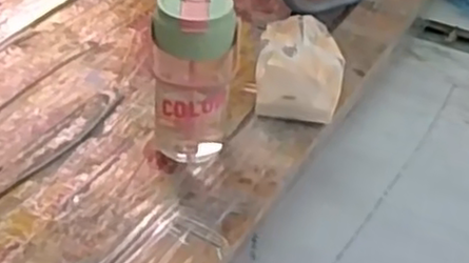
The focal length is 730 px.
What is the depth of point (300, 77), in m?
0.847
